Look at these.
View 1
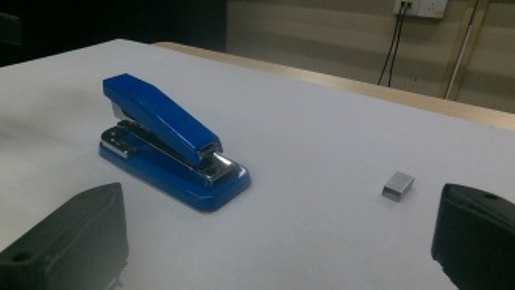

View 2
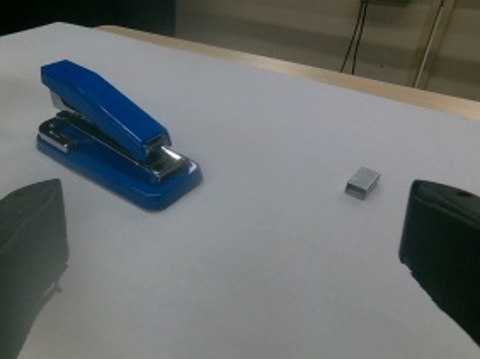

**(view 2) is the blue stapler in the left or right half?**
left

